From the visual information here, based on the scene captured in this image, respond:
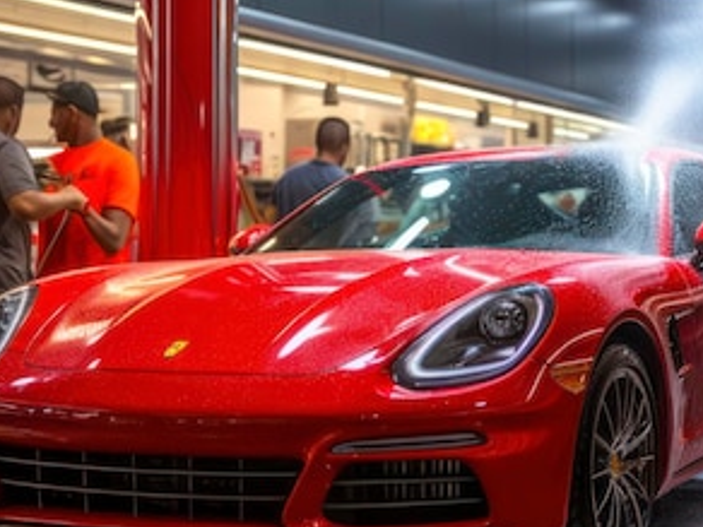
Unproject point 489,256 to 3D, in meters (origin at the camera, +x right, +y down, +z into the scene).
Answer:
(0.39, -0.02, 4.92)

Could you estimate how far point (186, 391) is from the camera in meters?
4.20

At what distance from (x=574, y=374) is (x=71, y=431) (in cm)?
124

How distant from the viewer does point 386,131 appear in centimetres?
1844

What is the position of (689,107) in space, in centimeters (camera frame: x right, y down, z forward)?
(592, -275, 3016)

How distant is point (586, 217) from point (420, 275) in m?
0.98

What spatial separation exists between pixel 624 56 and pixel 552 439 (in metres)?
20.0

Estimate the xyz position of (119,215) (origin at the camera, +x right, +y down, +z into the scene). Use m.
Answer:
(-0.93, -0.19, 7.11)

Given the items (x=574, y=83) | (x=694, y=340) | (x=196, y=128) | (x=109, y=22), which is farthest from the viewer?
(x=574, y=83)

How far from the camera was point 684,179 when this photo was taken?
5.98 meters

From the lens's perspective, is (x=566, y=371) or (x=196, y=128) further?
(x=196, y=128)

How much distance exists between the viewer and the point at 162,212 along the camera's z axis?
715 cm

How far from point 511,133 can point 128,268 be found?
17.0 metres

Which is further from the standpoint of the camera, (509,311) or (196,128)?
(196,128)

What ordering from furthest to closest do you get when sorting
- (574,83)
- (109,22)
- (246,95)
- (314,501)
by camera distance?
(574,83) → (246,95) → (109,22) → (314,501)

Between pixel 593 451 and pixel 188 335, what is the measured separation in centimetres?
107

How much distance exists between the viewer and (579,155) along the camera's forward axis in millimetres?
5730

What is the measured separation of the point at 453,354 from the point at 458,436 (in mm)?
227

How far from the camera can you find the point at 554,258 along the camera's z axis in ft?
16.1

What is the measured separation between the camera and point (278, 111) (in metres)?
16.4

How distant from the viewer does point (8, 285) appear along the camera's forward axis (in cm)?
691

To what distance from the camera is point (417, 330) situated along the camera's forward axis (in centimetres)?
429

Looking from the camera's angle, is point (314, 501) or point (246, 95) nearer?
point (314, 501)
